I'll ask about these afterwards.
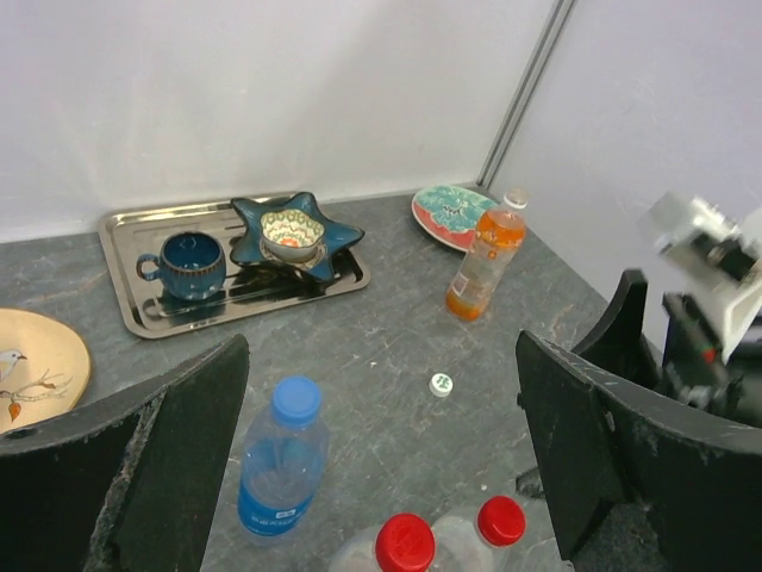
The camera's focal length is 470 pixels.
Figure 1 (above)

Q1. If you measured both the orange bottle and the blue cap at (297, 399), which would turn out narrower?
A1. the blue cap

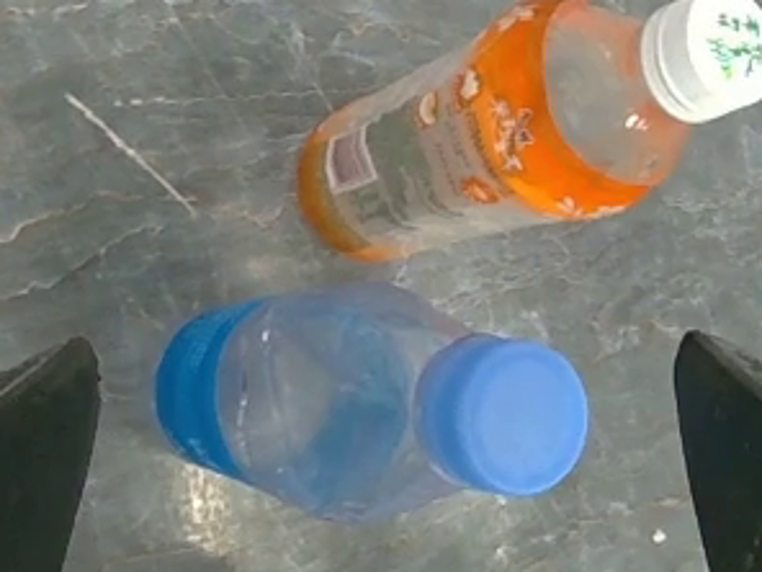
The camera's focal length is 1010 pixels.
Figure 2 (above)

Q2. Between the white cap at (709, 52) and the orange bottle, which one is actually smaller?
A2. the white cap

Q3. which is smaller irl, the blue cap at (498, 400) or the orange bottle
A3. the blue cap

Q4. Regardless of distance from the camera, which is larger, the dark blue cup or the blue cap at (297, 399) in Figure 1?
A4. the dark blue cup

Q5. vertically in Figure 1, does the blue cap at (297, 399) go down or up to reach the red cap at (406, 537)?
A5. down

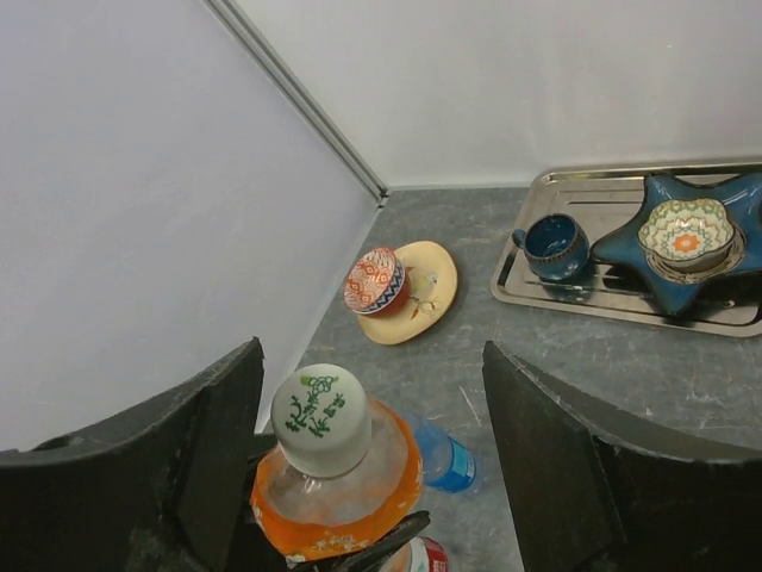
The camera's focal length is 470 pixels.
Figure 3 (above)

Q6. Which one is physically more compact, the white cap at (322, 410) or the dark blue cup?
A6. the white cap

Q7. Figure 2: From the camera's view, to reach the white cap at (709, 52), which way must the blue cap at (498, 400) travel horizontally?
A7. right

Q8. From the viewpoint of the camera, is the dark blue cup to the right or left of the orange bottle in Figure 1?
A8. left

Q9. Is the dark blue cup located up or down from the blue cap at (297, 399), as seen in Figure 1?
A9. up

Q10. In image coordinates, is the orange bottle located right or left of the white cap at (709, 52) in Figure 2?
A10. left

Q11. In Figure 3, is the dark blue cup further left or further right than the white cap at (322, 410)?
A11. right

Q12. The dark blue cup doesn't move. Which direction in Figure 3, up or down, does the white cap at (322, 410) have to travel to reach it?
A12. up

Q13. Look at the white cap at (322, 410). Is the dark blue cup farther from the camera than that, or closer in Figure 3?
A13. farther

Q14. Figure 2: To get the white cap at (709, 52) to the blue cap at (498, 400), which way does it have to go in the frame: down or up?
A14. down

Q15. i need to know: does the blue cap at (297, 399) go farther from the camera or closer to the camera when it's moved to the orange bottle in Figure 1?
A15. farther

